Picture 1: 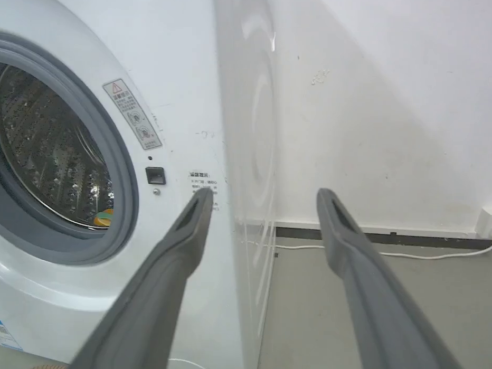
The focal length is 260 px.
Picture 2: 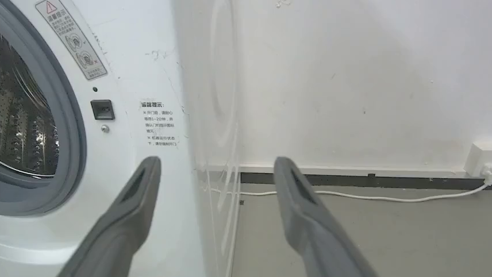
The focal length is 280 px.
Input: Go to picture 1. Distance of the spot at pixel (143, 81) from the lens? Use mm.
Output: 249
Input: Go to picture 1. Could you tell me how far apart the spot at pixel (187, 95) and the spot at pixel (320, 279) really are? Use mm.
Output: 684
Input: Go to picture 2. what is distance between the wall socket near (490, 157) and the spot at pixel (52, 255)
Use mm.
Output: 1048
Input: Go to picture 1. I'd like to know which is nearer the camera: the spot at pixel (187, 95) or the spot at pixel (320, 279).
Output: spot at pixel (187, 95)
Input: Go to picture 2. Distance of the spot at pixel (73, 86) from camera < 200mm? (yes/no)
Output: no
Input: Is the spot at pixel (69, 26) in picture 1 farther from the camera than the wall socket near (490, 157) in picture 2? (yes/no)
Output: no
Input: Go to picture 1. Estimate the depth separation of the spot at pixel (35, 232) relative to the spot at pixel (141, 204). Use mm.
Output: 113
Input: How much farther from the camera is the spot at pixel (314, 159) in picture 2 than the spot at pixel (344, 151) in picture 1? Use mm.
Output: 114
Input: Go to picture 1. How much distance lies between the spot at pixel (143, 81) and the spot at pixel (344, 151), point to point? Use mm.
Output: 641
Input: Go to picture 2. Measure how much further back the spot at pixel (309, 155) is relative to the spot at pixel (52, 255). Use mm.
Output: 479
